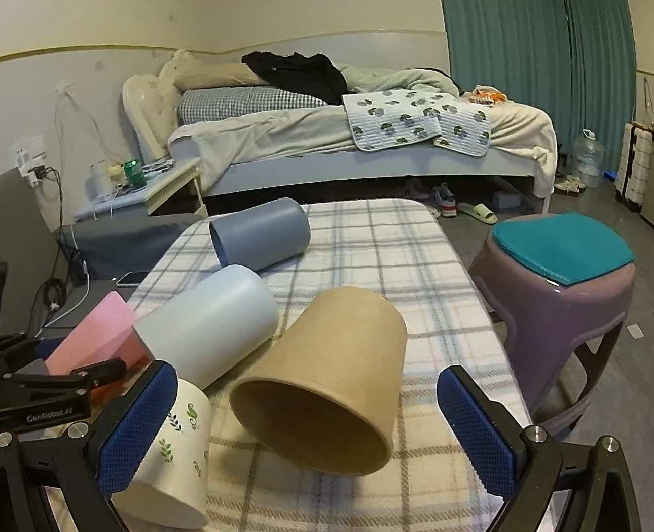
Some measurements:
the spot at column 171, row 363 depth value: 17.5 centimeters
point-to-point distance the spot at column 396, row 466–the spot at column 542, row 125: 166.4 centimeters
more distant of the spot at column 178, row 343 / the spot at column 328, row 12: The spot at column 328, row 12
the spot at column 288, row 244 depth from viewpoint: 34.0 centimeters
